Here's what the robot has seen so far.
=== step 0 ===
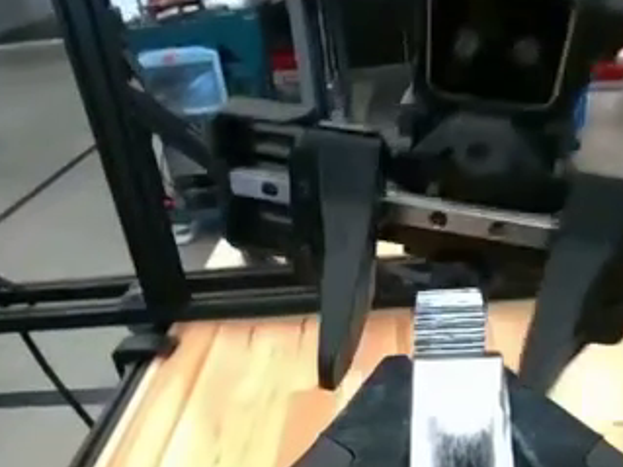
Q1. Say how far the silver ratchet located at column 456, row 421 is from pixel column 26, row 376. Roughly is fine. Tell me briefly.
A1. Roughly 2235mm in a straight line.

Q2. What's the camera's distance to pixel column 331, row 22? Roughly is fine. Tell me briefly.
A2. 2777mm from the camera.

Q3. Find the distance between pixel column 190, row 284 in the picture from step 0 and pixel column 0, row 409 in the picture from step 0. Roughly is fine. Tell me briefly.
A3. ~1539mm

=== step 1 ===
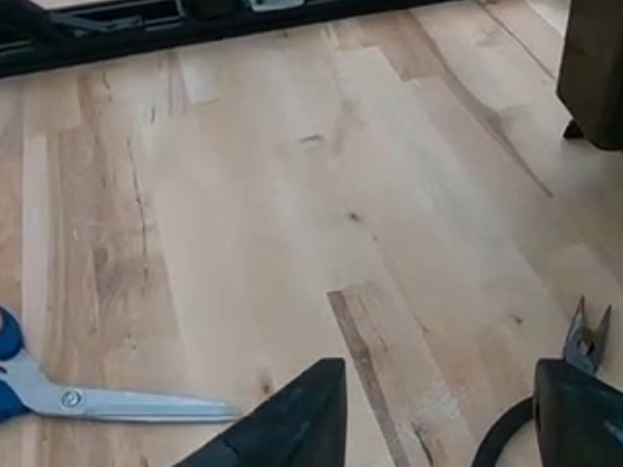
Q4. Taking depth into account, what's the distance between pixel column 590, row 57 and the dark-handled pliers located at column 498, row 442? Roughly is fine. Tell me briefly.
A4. Straight line: 246mm.

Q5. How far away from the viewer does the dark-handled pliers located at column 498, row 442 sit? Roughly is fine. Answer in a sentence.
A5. I'd estimate 306mm.

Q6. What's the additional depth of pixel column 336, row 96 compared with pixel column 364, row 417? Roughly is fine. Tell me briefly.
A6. 213mm farther.

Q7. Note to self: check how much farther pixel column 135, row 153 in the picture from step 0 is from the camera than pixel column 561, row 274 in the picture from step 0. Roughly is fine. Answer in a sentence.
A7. It's 420mm farther away.

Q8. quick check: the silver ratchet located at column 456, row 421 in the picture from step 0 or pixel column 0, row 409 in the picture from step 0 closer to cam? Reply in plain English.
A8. The silver ratchet located at column 456, row 421 in the picture from step 0, I think.

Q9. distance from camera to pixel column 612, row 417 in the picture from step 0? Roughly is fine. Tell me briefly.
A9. Around 438mm.

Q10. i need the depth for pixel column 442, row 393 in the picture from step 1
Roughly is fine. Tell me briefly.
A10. Roughly 336mm.

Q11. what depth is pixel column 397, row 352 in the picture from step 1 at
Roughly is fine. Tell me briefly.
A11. Depth: 357mm.

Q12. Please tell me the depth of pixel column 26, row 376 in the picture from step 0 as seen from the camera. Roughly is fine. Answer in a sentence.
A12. I'd say 2067mm.

